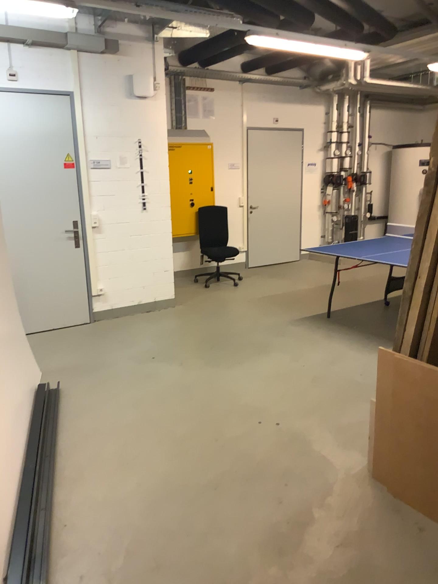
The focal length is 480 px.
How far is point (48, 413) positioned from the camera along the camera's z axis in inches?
125

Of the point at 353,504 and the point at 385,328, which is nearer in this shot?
the point at 353,504

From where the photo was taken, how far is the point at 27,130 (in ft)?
14.9

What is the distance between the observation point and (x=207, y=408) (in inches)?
128

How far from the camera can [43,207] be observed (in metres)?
4.74

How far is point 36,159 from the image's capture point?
4637 mm

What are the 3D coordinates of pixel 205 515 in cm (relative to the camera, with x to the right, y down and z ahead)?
(-6, 106, 223)

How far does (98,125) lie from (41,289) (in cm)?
178

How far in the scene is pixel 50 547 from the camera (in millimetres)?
2045

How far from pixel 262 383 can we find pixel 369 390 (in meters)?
0.77

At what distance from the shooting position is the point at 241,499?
7.66 feet

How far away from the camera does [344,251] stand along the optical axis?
4887mm

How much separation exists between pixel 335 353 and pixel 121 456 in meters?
2.15

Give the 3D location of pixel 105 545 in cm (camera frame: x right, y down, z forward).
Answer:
(-48, 110, 205)

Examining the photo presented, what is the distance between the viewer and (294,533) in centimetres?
210

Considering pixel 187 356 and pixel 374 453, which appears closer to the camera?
pixel 374 453

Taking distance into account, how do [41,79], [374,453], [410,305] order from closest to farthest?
[410,305] → [374,453] → [41,79]

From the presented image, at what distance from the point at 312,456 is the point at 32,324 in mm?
3306

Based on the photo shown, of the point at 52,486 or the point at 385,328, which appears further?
the point at 385,328

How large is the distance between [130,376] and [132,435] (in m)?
0.91

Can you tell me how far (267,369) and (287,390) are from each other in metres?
0.40

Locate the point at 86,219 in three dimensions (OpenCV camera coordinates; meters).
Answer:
(-1.34, -0.68, 4.94)

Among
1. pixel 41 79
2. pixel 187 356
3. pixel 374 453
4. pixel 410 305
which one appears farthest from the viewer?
pixel 41 79
